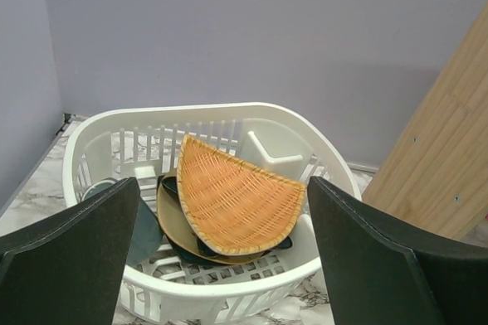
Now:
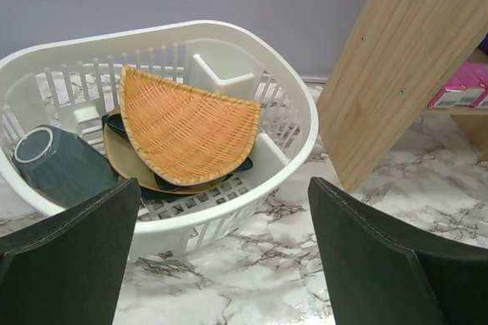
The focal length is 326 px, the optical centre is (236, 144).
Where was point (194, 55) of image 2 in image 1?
[249, 132]
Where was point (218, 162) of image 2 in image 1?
[259, 236]
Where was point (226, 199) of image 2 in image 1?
[261, 275]
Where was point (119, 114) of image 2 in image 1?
[174, 177]
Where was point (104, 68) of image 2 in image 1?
[169, 133]
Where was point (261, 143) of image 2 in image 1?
[302, 224]
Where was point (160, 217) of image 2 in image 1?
[194, 282]
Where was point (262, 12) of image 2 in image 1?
[316, 100]
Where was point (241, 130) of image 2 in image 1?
[285, 208]
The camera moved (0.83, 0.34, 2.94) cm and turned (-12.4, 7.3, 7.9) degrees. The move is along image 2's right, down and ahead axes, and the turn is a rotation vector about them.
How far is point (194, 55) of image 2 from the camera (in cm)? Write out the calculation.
In image 1: (249, 132)
Lens distortion: small
Corrected for the turn = (249, 132) rotated by (12.4, -7.3, -7.9) degrees = (200, 61)
Shift in x = 200 - 194 = 6 px, too small to triangulate
Depth by eye ≈ 57.8 cm
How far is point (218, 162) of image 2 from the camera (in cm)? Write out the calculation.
In image 1: (259, 236)
Lens distortion: small
Corrected for the turn = (259, 236) rotated by (12.4, -7.3, -7.9) degrees = (225, 162)
Shift in x = 225 - 218 = 7 px, too small to triangulate
Depth by eye ≈ 46.1 cm
